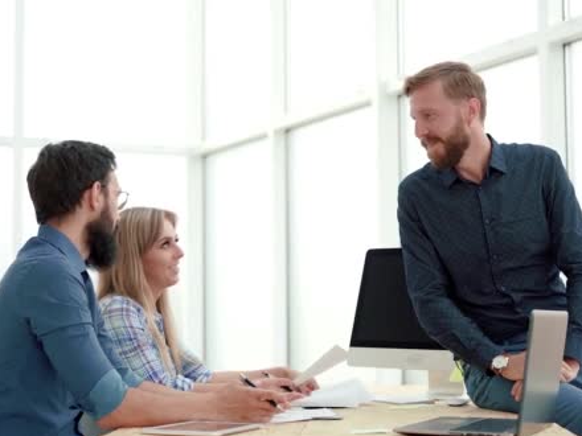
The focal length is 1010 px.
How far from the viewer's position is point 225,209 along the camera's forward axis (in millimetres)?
7327

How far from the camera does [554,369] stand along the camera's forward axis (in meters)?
2.25

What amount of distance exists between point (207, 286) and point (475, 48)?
355cm

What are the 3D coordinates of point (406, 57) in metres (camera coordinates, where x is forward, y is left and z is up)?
(5.22, -0.60, 0.83)

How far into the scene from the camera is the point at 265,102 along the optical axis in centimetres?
680

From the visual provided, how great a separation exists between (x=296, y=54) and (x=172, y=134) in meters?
1.50

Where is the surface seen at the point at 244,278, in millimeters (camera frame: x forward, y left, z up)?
(7052, 325, -418)

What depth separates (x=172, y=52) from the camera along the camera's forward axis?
299 inches

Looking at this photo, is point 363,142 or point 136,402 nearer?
point 136,402

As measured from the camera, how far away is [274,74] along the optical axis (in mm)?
6488

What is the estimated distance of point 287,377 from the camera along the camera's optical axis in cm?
347

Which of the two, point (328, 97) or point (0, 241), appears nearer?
point (328, 97)

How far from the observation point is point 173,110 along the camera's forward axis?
24.8 feet

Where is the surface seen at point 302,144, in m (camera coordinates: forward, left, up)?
(6.36, -0.07, 0.46)

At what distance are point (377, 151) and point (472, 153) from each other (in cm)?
240

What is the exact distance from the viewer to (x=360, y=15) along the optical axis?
567 cm

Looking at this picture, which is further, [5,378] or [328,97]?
[328,97]

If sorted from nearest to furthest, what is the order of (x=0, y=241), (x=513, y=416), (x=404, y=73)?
1. (x=513, y=416)
2. (x=404, y=73)
3. (x=0, y=241)

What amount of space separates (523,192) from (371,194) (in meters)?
2.81

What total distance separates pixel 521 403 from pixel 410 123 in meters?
3.27

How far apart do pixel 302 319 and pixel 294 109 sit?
1.31 m

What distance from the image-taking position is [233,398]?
2407mm

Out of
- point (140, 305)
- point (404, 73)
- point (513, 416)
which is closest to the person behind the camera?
point (513, 416)
